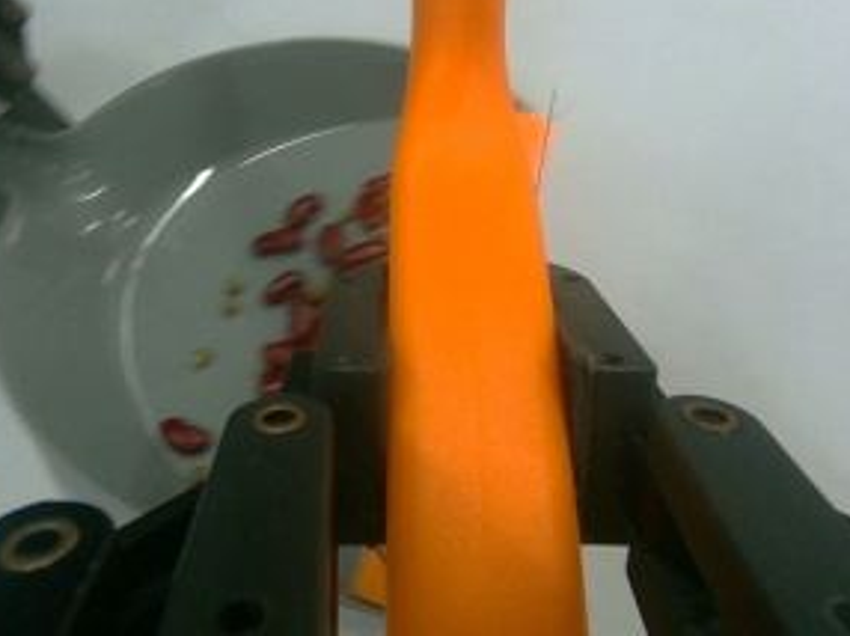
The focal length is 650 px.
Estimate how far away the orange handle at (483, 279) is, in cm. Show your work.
Actual size ≈ 2.3 cm
Opposite edges: (387, 279), (548, 279)
Apparent size = 548 − 387 = 161 px
Depth = focal length × actual size / apparent size = 650 × 2.3 / 161 = 9.3 cm
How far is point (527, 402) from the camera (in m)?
0.080
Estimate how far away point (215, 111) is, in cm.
25.1
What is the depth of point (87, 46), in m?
0.320
